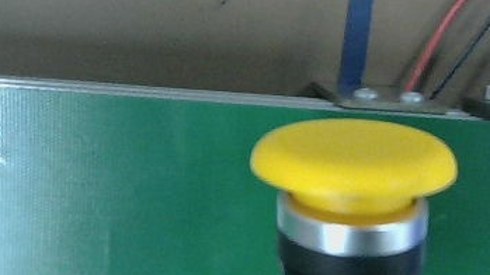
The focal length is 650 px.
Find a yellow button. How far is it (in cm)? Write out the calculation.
Location: (351, 170)
Edge pixels: (254, 172), (455, 172)
Size in the image = 455 - 254 = 201 px
Actual size ≈ 4.3 cm
Distance from the camera = focal length · actual size / size in the image = 650 · 4.3 / 201 = 13.9 cm
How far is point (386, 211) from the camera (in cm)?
13.3
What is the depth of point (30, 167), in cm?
19.6
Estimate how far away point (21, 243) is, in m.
0.198
